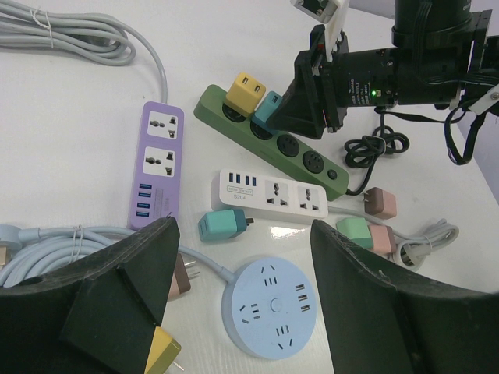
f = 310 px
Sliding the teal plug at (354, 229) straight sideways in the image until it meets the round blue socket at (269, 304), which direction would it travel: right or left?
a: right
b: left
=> b: left
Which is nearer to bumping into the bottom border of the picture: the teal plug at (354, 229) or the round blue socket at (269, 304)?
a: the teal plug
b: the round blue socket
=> b: the round blue socket
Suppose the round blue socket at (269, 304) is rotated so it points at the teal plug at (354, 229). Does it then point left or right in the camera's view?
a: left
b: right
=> b: right
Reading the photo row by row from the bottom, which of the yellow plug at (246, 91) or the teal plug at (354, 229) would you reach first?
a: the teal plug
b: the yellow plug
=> a: the teal plug
